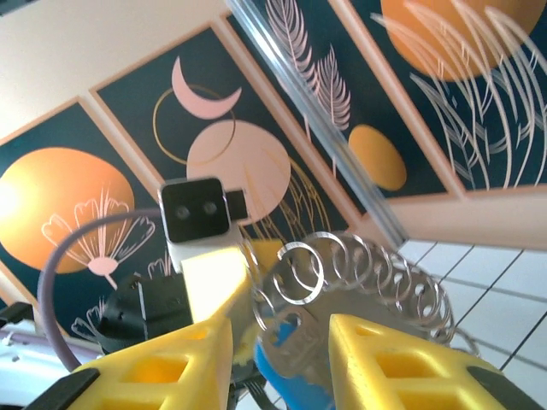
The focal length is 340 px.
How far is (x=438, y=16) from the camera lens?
1.551ft

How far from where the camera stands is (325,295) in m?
0.125

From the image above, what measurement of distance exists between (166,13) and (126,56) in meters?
0.140

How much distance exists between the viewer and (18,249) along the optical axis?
67.3 centimetres

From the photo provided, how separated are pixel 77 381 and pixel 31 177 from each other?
77.9cm

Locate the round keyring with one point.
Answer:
(301, 272)

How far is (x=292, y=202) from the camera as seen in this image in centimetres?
85.0

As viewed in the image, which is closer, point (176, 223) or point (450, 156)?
point (176, 223)

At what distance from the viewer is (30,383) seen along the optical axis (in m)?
0.290

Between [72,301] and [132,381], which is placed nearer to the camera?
[132,381]

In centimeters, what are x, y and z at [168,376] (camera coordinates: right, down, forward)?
(-2.3, 3.6, 7.2)

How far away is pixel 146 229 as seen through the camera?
2.451ft

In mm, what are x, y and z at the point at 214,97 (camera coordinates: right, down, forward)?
(-140, -263, 799)

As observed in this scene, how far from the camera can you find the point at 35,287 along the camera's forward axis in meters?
0.680

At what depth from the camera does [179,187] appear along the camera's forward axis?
0.722 ft

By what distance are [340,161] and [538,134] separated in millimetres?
455

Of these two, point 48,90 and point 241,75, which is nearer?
point 48,90

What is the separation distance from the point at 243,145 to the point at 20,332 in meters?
0.590
